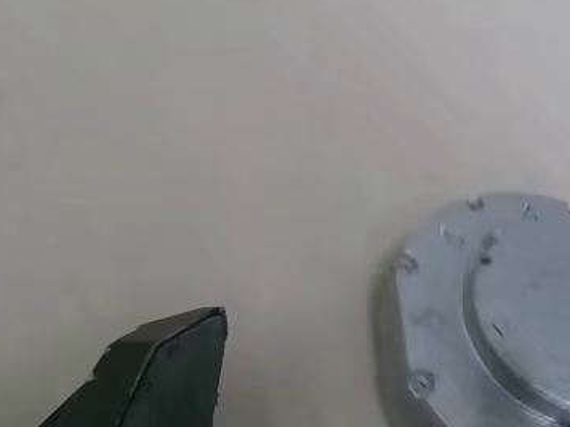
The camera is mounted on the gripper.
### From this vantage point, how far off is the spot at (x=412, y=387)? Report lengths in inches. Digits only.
5.7

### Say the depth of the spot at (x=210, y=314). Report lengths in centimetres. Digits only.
10.1

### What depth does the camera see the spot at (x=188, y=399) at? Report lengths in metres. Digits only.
0.086

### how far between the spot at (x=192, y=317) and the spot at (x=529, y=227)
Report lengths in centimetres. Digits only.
11.3

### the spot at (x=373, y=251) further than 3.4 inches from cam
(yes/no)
yes

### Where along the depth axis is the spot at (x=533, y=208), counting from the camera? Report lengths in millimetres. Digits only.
178

